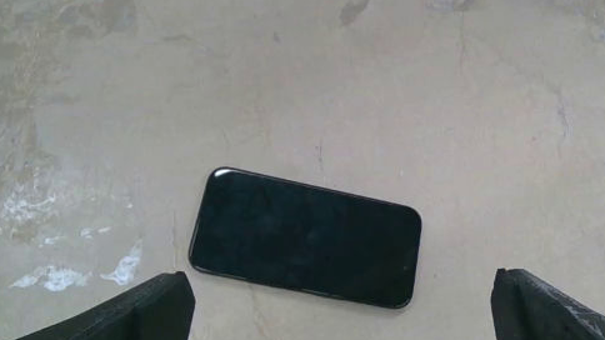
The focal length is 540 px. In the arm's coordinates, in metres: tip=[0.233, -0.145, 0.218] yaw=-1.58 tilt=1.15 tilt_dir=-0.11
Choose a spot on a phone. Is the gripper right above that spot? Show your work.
Phone: pixel (288, 235)
Spot straight below the gripper: (284, 328)
Error right in the picture ≈ -0.001 m
Error up in the picture ≈ 0.058 m
Picture right, in the arm's axes = (cos(yaw), sin(yaw)) = (cos(-1.58), sin(-1.58)) = (-0.009, -1.000)
Picture up, in the arm's axes = (-sin(yaw), cos(yaw)) = (1.000, -0.009)
Move = error right * picture right + error up * picture up = -0.001 * (-0.009, -1.000) + 0.058 * (1.000, -0.009) = (0.058, 0.000) m
Target = tip + move = (0.233, -0.145) + (0.058, 0.000) = (0.291, -0.145) m
Length of the move = sqrt(0.058^2 + 0.000^2) = 0.058 m
Lined up (within 0.02 m)? 0.058 >= 0.02, so no
